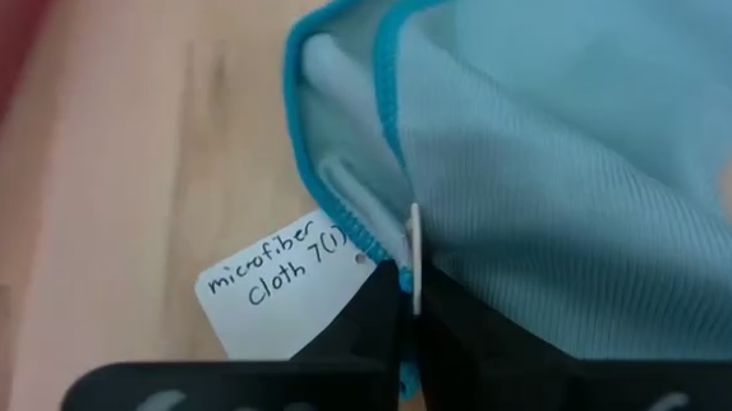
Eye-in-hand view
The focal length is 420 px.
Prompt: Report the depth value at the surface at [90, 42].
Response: ~12.7 cm

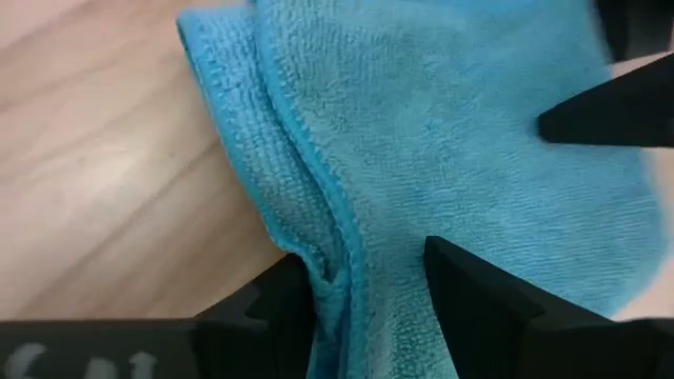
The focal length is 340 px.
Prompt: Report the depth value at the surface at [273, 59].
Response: ~9.2 cm

